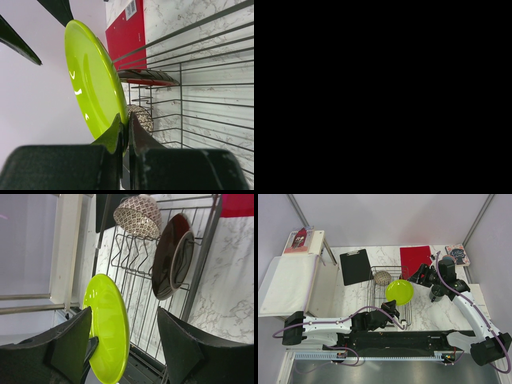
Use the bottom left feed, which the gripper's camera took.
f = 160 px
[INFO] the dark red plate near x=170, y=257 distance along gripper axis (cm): 11.2
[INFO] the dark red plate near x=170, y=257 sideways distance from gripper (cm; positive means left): -7.2
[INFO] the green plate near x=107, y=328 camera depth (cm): 23.6
